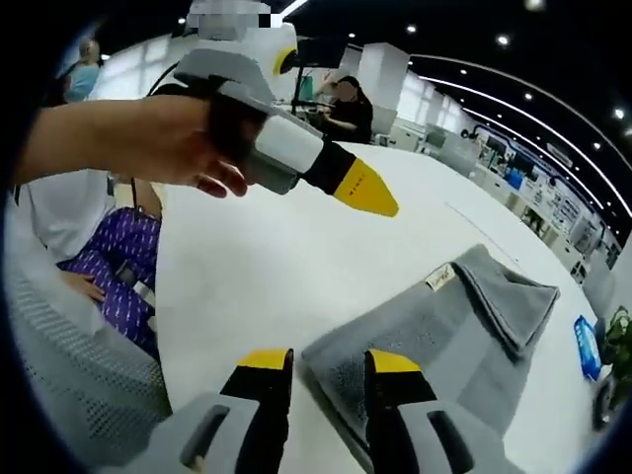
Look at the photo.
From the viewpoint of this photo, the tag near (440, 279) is 19.6 cm away.
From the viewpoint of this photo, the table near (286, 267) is 20.2 cm away.
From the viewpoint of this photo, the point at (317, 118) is 164.4 cm away.
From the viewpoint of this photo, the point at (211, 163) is 13.7 cm away.
